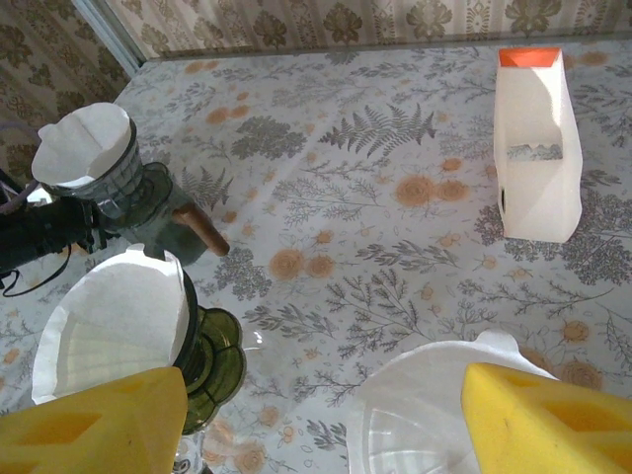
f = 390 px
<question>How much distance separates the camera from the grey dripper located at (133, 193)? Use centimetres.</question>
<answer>39.9 cm</answer>
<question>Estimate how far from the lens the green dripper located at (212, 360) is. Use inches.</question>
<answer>11.1 in</answer>
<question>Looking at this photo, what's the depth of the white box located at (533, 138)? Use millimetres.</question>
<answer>430 mm</answer>
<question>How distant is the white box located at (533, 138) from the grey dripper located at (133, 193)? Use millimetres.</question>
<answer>440 mm</answer>
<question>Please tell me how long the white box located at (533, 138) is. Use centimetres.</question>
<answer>17.6 cm</answer>
